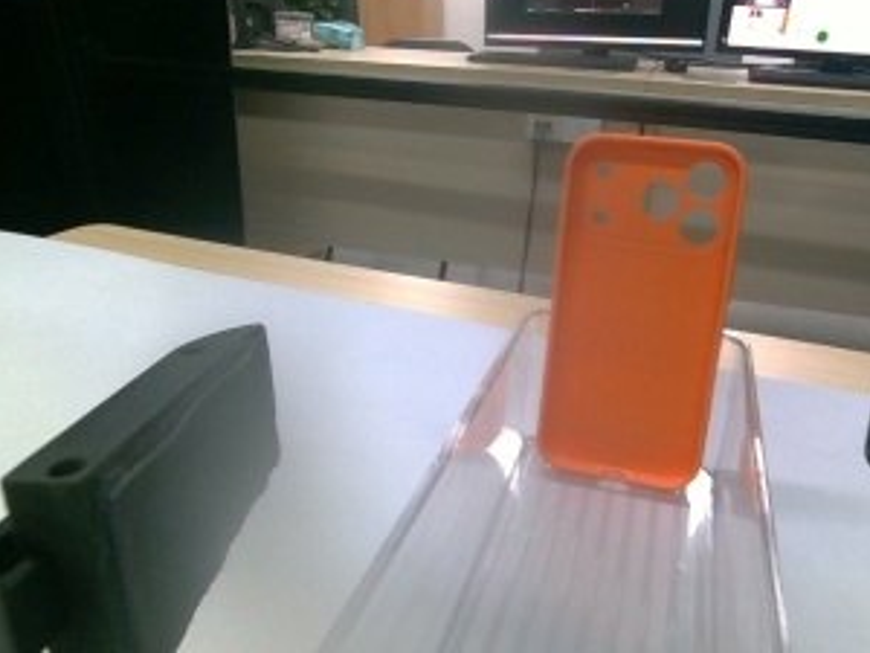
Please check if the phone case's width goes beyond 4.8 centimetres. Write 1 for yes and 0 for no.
1
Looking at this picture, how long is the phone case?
15.4 centimetres.
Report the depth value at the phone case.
28.0 centimetres.
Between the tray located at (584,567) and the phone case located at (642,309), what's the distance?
11.0 centimetres.
